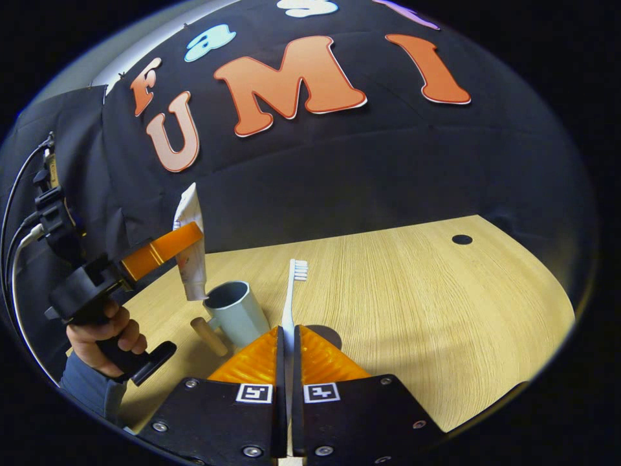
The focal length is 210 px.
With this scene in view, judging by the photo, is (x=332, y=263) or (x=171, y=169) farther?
(x=171, y=169)

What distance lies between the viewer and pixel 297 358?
0.096m

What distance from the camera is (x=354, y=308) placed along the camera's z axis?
0.289 meters

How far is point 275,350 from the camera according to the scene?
104 millimetres

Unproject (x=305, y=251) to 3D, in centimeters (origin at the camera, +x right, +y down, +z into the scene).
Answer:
(-1.4, 5.4, 53.2)

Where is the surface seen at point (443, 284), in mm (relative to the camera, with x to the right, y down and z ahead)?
(217, 90, 273)

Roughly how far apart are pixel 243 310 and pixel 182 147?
0.665 metres

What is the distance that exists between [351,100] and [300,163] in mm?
237

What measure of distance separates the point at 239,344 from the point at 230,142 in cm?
58.0

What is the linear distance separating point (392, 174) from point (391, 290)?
0.332m

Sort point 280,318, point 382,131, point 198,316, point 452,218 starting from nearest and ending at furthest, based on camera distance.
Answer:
point 280,318 < point 198,316 < point 382,131 < point 452,218

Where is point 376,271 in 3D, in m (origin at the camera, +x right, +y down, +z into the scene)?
(0.124, 0.080, 0.367)

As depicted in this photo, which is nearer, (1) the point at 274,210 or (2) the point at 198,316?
(2) the point at 198,316

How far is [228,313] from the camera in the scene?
0.220 meters

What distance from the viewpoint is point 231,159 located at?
1.810 ft

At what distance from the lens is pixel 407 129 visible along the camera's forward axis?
0.403 meters

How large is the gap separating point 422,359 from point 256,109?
2.212 feet

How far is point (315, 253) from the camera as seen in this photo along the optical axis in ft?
1.650

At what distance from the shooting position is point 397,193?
500 millimetres

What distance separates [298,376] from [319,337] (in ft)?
0.143

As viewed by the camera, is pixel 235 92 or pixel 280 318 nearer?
pixel 280 318

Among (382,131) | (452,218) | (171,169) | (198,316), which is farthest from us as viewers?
(171,169)

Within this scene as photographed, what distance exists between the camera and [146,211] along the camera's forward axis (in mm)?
728
